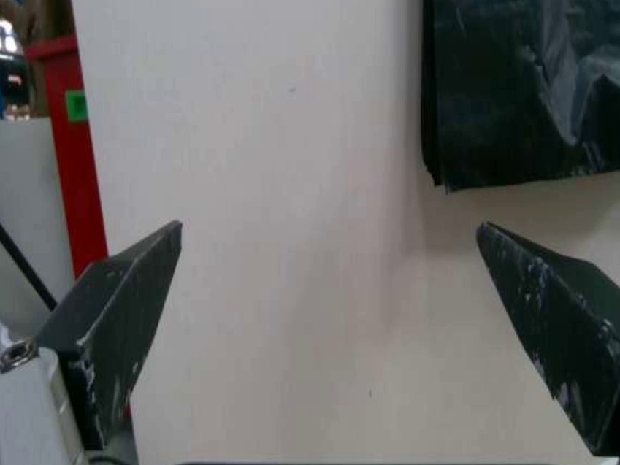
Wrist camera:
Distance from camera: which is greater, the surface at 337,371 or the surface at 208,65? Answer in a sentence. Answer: Of the surface at 337,371 and the surface at 208,65, the one sitting further away is the surface at 337,371.
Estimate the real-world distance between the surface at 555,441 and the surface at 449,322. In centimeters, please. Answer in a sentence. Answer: The surface at 449,322 lies at a distance from the surface at 555,441 of about 20.4 cm.
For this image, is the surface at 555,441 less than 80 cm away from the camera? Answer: Yes
